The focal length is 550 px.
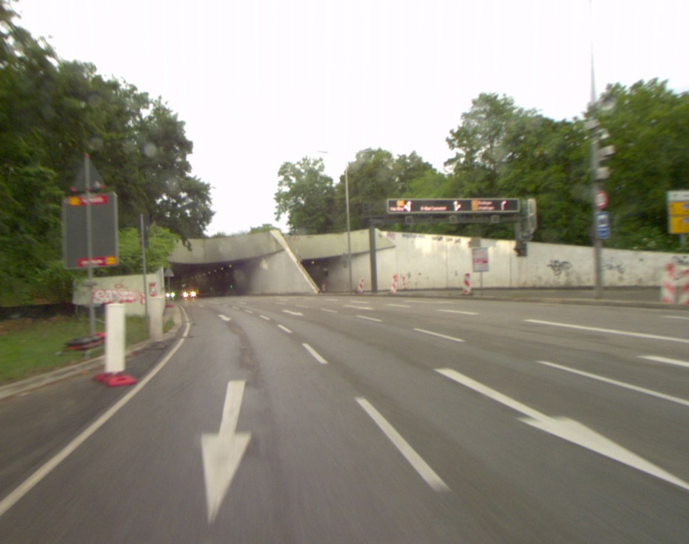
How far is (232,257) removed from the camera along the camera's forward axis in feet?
247

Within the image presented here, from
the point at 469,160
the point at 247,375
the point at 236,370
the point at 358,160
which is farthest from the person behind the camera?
the point at 358,160

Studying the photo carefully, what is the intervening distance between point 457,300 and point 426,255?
34297mm

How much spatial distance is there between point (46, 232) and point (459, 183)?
41.6 m

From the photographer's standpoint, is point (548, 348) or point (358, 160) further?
point (358, 160)

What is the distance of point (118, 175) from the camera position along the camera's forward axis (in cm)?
3194

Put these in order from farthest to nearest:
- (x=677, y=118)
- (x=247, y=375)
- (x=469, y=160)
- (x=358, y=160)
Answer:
(x=358, y=160) > (x=469, y=160) > (x=677, y=118) > (x=247, y=375)

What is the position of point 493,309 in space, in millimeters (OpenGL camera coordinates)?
(4710, -1272, -19796)

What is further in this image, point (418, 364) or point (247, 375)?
point (418, 364)

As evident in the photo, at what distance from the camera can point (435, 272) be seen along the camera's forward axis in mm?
57581

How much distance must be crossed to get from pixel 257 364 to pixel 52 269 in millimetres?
19078

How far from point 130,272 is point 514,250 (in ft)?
107

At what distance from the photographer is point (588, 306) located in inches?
759

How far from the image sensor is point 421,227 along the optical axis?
64725mm

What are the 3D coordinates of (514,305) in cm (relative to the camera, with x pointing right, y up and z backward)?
(563, -121, -2082)

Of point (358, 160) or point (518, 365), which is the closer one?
point (518, 365)

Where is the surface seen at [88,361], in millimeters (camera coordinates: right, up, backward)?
(-5098, -1755, -10013)

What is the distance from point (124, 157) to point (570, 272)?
31192 millimetres

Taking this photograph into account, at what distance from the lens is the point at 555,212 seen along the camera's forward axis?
4701cm

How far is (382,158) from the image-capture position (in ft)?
247

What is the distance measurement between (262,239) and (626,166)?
137 ft

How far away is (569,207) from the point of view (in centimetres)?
4660

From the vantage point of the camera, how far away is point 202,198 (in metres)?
62.5
